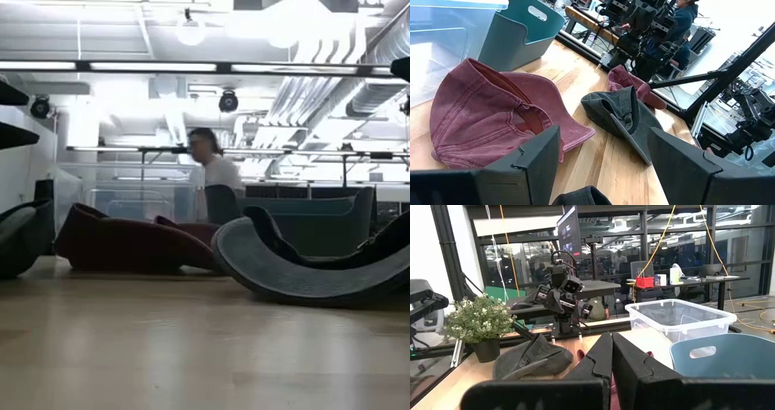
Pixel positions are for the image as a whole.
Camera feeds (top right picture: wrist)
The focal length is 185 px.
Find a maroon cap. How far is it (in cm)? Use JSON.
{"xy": [496, 114], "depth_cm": 26.8}
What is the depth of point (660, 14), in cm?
53.1
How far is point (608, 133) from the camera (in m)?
0.412
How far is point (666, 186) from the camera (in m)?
0.086
